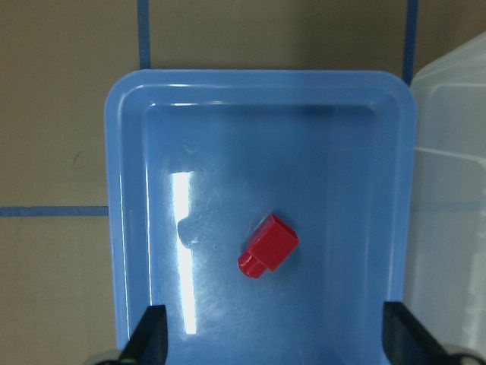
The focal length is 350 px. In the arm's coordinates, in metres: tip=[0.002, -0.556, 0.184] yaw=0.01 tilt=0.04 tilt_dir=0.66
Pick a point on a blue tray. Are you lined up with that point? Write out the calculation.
Blue tray: pixel (213, 150)
Where the gripper would land: (255, 230)
Error right in the picture ≈ -0.036 m
Error up in the picture ≈ 0.073 m
Picture right, in the arm's axes = (cos(yaw), sin(yaw)) = (cos(0.01), sin(0.01)) = (1.000, 0.010)
Picture up, in the arm's axes = (-sin(yaw), cos(yaw)) = (-0.010, 1.000)
Move = error right × picture right + error up × picture up = -0.036 × (1.000, 0.010) + 0.073 × (-0.010, 1.000) = (-0.037, 0.073) m
Goal = tip + move = (0.002, -0.556) + (-0.037, 0.073) = (-0.035, -0.483) m
Distance to move = √((-0.037)² + 0.073²) = 0.082 m
Lined up (within 0.02 m)? 0.082 ≥ 0.02, so no
